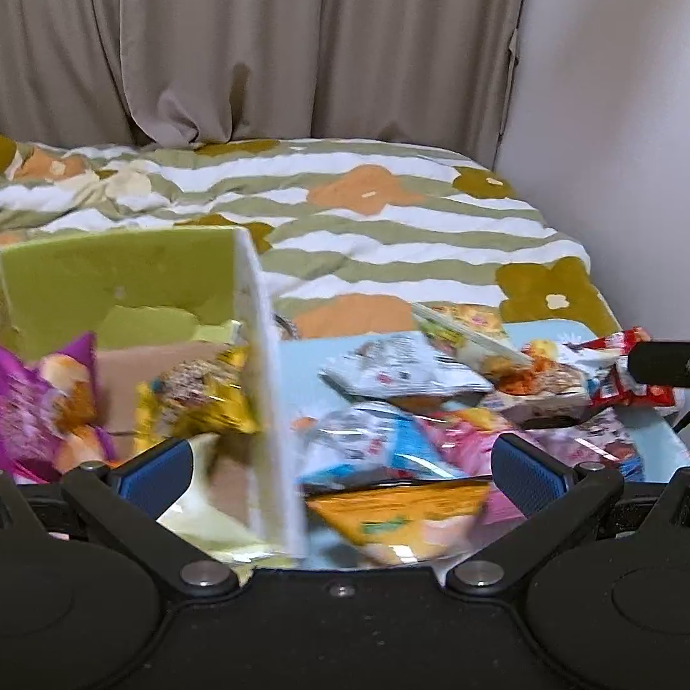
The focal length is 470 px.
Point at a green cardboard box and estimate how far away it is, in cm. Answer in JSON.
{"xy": [58, 281], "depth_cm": 38.6}
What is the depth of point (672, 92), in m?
0.764
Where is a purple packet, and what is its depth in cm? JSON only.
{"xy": [33, 406], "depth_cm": 28.8}
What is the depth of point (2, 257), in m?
0.347
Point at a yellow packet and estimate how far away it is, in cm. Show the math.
Location: (201, 399)
Opposite edges: (184, 361), (196, 434)
Size in pixels = √((196 − 184)² + (434 − 361)²) = 74 px
Real size ≈ 5.7 cm
Distance from the camera = focal length × real size ÷ size in pixels = 470 × 5.7 ÷ 74 = 36.2 cm
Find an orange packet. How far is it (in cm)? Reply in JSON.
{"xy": [406, 518], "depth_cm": 28.4}
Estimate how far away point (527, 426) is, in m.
0.394
